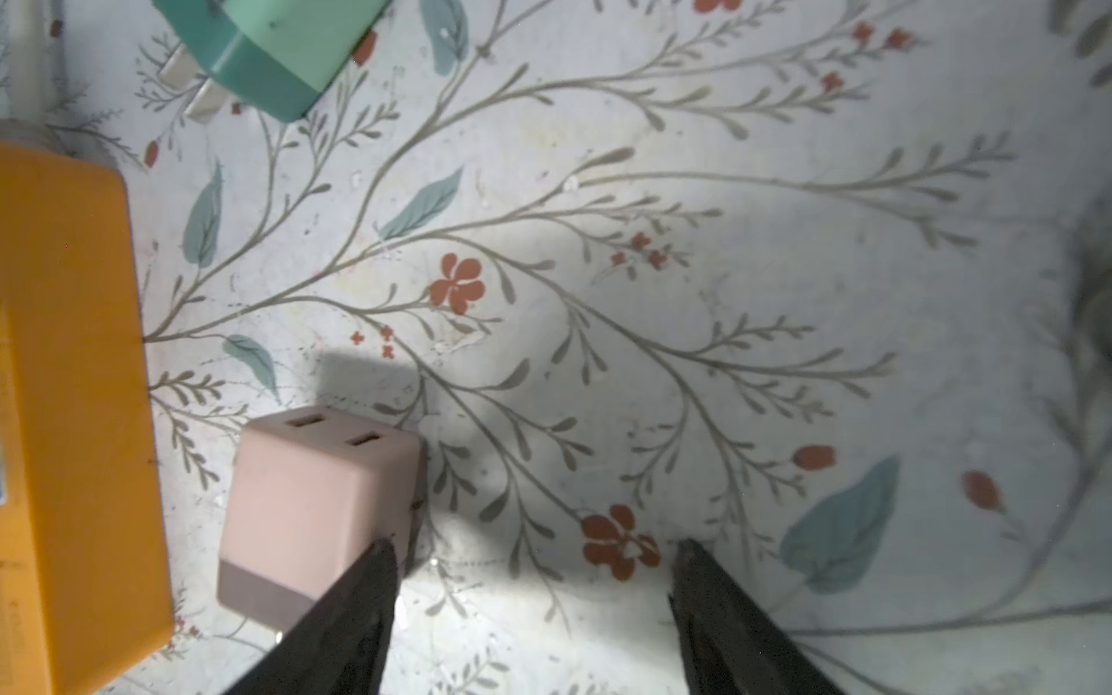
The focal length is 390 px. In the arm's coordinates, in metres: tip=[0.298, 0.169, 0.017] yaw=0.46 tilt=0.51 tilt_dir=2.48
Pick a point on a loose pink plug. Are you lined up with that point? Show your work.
Loose pink plug: at (319, 500)
Going straight down, the gripper lands at: (549, 543)
Gap right in the image ≈ -0.048 m
Gap up in the image ≈ 0.016 m
Image right, in the arm's axes = (cos(yaw), sin(yaw)) = (cos(0.46), sin(0.46)) = (0.896, 0.444)
Image up, in the arm's axes = (-sin(yaw), cos(yaw)) = (-0.444, 0.896)
Move = gap right × image right + gap up × image up = -0.048 × (0.896, 0.444) + 0.016 × (-0.444, 0.896) = (-0.050, -0.007) m
New position = tip + move = (0.298, 0.169) + (-0.050, -0.007) = (0.248, 0.162) m
Distance to move = √((-0.050)² + (-0.007)²) = 0.050 m
Lined up (within 0.02 m)? 0.050 ≥ 0.02, so no
